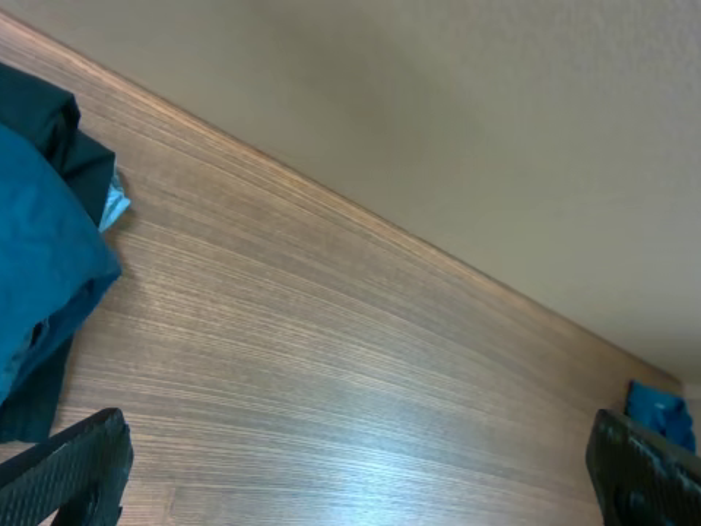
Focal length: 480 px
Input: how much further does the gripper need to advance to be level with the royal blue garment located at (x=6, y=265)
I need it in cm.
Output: 13.6 centimeters.
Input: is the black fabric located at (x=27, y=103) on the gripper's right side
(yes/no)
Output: No.
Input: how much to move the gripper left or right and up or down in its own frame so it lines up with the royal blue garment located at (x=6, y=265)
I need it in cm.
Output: 17.5 centimeters to the left, 3.0 centimeters down.
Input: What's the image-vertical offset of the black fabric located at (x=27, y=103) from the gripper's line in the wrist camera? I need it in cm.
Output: 3.7 centimeters up.
